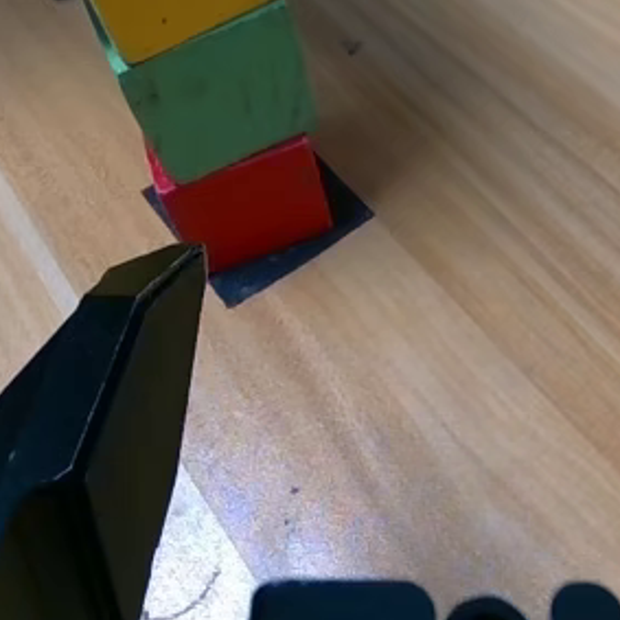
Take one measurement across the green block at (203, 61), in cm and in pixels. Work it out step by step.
Physical size: about 3.9 cm
Edge pixels: (126, 93), (292, 25)
Size in pixels = sqrt((292 - 126)^2 + (93 - 25)^2) = 179 px
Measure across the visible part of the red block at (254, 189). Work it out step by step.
Physical size: about 4.0 cm
Edge pixels: (168, 213), (318, 173)
Size in pixels = sqrt((318 - 168)^2 + (213 - 173)^2) = 155 px
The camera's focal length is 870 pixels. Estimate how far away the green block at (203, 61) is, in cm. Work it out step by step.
Depth = focal length * physical size / size in pixels = 870 * 3.9 / 179 = 19.0 cm
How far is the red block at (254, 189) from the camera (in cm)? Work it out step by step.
Depth = focal length * physical size / size in pixels = 870 * 4.0 / 155 = 22.5 cm
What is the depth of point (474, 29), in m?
0.286
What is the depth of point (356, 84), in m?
0.279
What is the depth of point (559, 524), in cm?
19.3
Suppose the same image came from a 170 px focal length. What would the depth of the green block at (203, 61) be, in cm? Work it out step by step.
Depth = focal length * physical size / size in pixels = 170 * 3.9 / 179 = 3.7 cm
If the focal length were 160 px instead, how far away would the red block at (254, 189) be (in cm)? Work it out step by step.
Depth = focal length * physical size / size in pixels = 160 * 4.0 / 155 = 4.1 cm
